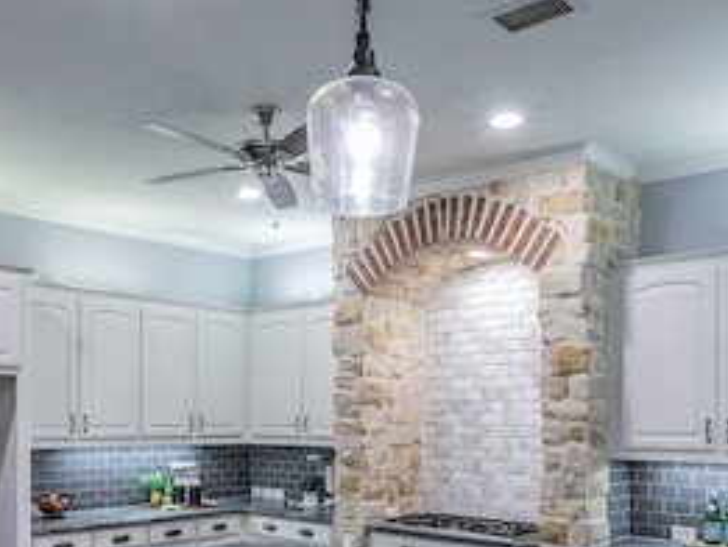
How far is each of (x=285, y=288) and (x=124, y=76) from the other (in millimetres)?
3343

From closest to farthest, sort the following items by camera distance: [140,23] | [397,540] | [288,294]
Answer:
1. [140,23]
2. [397,540]
3. [288,294]

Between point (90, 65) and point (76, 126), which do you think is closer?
point (90, 65)

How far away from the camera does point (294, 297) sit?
6.61m

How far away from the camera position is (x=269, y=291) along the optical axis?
681 centimetres

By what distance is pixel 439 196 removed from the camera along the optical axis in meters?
4.90

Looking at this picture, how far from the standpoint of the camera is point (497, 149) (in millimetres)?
4415

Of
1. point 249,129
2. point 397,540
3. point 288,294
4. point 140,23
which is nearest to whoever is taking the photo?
point 140,23

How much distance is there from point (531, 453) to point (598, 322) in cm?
99

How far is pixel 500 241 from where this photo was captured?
4.63 meters

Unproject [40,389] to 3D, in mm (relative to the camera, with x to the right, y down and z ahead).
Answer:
(-1990, 719, 5057)

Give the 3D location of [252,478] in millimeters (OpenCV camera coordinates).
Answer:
(-896, 1648, 6559)

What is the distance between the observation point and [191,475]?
19.5 ft

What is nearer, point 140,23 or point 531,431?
point 140,23

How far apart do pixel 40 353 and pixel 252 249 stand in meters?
2.23

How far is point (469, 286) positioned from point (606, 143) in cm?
136

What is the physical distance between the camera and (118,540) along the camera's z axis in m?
5.09

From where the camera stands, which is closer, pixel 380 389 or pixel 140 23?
pixel 140 23

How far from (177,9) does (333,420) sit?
10.3 feet

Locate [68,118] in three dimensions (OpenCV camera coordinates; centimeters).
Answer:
(-137, -70, 398)

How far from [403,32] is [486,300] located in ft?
8.19

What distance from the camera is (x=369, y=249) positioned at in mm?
5097

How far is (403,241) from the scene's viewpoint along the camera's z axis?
499cm
